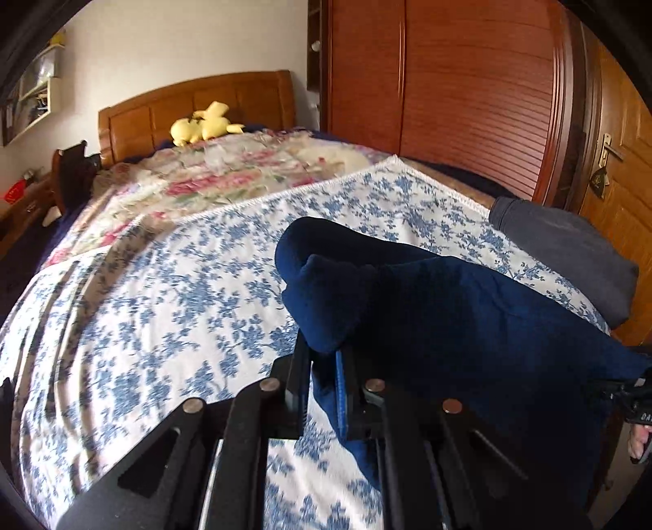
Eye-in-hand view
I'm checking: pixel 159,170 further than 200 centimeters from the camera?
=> No.
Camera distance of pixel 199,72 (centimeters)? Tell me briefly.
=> The estimated depth of pixel 199,72 from the camera is 116.4 centimeters.
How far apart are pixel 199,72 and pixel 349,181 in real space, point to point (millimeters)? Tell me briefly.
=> The distance of pixel 199,72 from pixel 349,181 is about 1537 millimeters.
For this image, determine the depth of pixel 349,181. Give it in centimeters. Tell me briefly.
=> Pixel 349,181 appears at a camera distance of 68.9 centimeters.
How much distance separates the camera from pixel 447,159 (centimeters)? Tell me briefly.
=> Pixel 447,159 sits 80.9 centimeters from the camera.
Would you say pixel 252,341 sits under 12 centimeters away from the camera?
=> No.
